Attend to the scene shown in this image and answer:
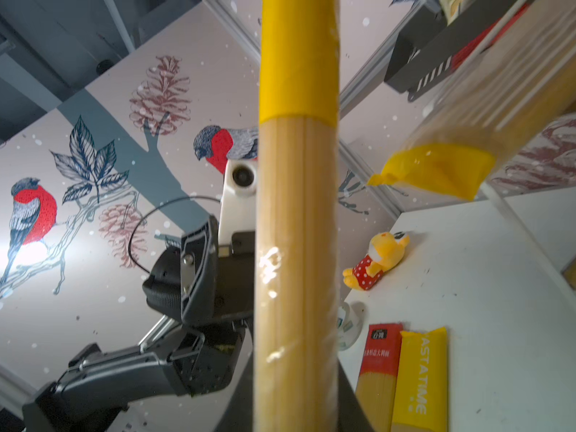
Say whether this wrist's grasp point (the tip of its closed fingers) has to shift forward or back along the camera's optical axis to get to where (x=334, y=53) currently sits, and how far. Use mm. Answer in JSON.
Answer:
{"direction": "back", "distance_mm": 38}

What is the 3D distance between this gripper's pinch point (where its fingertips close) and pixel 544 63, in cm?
16.0

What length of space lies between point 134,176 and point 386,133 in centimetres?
73.4

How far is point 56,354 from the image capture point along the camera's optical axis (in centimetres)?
60.8

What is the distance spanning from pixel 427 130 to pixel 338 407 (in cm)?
13.4

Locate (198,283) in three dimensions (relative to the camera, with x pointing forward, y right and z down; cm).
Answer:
(16.0, -5.8, 4.1)

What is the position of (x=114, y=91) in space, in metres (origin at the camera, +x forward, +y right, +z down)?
(0.687, -0.488, -0.327)

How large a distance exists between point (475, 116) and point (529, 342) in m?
0.398

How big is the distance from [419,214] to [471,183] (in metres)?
0.738

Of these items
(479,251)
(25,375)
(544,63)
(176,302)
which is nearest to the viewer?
(544,63)

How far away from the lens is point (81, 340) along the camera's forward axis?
2.043ft

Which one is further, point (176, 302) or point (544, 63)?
point (176, 302)

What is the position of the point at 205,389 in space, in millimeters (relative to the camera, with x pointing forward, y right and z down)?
(284, -95, 187)

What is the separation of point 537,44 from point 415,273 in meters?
0.571

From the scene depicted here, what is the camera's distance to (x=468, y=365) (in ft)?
1.225

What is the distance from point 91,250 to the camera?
645 millimetres

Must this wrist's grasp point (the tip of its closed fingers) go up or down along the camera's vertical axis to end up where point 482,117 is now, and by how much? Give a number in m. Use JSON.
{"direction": "up", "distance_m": 0.091}

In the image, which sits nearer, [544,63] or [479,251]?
[544,63]

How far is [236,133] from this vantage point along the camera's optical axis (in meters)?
0.777

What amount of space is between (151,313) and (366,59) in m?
0.837

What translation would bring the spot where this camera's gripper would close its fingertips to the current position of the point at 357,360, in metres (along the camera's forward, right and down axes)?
(0.461, 0.159, 0.261)

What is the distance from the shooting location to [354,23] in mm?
550

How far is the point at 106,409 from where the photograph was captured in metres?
0.336

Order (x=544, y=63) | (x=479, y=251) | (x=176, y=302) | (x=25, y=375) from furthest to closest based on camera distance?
(x=25, y=375), (x=479, y=251), (x=176, y=302), (x=544, y=63)

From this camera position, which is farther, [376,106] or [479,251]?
[376,106]

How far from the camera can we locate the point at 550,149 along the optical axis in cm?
45.7

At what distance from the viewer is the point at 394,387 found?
0.424 m
